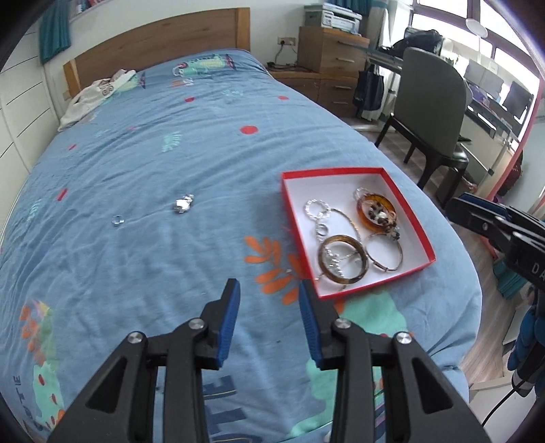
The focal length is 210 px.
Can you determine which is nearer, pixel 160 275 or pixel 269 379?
pixel 269 379

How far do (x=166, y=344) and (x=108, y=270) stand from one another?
28.1 cm

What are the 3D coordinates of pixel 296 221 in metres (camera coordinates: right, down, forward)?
(0.035, -0.010, 0.275)

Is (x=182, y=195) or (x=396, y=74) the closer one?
(x=182, y=195)

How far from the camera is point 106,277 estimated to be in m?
0.246

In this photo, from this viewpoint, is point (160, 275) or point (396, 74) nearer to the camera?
point (160, 275)

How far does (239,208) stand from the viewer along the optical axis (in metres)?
0.328

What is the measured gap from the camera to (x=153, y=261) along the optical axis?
0.868 feet

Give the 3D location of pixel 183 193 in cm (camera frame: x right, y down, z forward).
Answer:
(-15.2, -6.5, 34.5)

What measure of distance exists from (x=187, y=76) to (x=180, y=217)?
43.20 inches

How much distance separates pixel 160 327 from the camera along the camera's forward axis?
0.715 feet

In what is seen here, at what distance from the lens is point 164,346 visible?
0.067 metres

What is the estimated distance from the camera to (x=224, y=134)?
0.470 metres

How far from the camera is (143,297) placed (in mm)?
236

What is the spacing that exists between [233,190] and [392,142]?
1717 mm

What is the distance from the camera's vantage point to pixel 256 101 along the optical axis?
623 mm

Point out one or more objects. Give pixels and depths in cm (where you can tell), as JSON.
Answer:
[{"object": "white garment", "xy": [92, 95]}, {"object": "grey chair", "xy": [433, 102]}, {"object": "silver chain", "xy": [318, 213]}, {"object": "ring", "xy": [118, 220]}, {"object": "bed", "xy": [153, 153], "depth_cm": 42.1}, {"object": "thin metal bangle", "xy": [384, 252]}]

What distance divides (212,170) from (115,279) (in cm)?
26.0
